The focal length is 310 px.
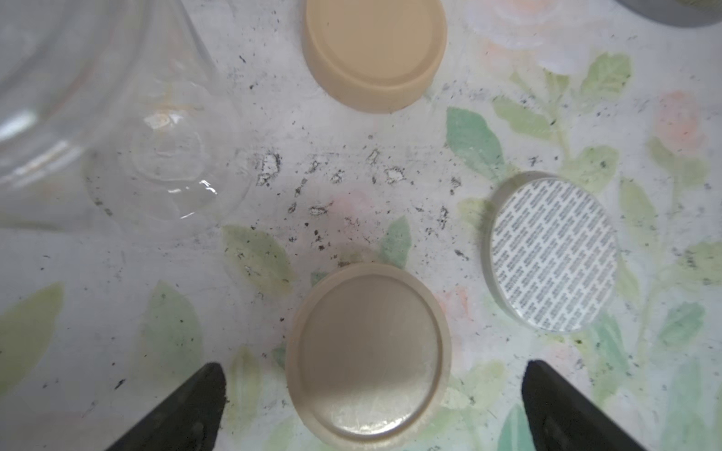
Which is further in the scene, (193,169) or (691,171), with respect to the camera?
(691,171)

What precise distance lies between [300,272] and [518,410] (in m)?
0.134

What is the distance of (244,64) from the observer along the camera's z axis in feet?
0.543

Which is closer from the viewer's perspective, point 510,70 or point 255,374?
point 255,374

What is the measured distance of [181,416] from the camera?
3.16 inches

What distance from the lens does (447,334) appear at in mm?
150

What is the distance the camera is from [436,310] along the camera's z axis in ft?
0.492

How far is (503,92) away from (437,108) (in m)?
0.046

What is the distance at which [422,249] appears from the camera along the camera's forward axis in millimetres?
166

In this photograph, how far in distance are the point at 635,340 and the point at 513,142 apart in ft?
0.432

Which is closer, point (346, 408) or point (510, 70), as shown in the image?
point (346, 408)

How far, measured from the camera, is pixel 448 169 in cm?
17.3

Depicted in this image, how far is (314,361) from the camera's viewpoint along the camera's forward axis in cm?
14.1

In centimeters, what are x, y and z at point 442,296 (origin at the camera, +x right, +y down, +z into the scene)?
(4.4, 3.5, 16.5)

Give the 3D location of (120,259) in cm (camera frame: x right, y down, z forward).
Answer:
(-10.9, 1.4, 14.9)

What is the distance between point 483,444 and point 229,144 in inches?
7.62

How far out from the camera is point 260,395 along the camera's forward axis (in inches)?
5.88

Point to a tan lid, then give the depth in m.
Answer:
[367,355], 0.144 m
